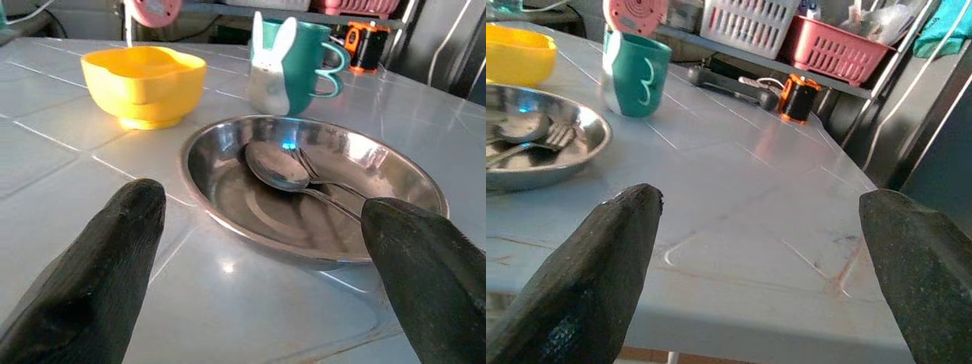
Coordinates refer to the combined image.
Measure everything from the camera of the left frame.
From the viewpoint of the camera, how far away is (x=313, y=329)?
0.447ft

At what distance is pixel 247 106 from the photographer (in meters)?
0.369

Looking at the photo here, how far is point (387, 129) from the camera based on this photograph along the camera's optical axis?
367mm

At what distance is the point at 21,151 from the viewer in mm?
237

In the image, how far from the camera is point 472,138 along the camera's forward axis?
1.232 ft

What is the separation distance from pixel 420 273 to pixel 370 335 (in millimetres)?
83

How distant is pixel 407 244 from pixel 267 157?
0.164 meters

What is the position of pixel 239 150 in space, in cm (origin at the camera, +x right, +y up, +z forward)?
(-0.5, 2.3, 23.7)

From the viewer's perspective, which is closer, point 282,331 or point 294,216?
point 282,331

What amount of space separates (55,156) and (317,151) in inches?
8.13

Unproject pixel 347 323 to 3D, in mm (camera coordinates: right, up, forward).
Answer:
(47, -66, 140)

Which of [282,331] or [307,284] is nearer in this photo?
[282,331]

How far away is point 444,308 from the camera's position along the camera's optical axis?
0.207 ft

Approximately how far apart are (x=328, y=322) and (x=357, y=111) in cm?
33.8

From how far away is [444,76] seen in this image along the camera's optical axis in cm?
81.9

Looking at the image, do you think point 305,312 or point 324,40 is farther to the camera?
point 324,40

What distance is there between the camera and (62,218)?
7.04 inches
